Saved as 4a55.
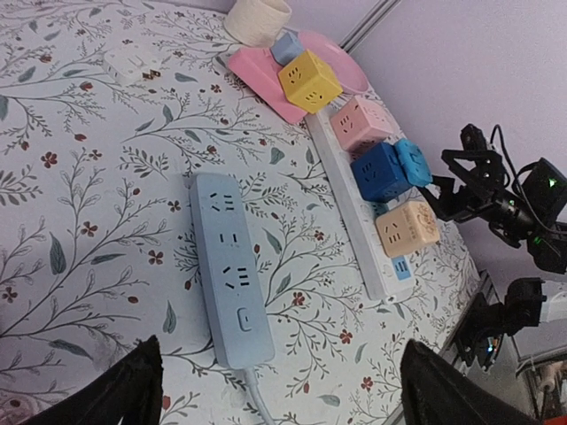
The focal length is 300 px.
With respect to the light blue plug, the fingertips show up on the left side of the frame.
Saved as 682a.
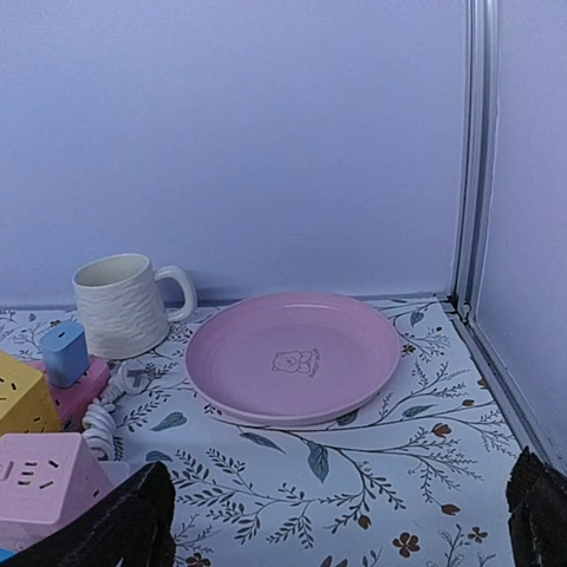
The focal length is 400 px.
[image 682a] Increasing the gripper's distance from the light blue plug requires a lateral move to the right.
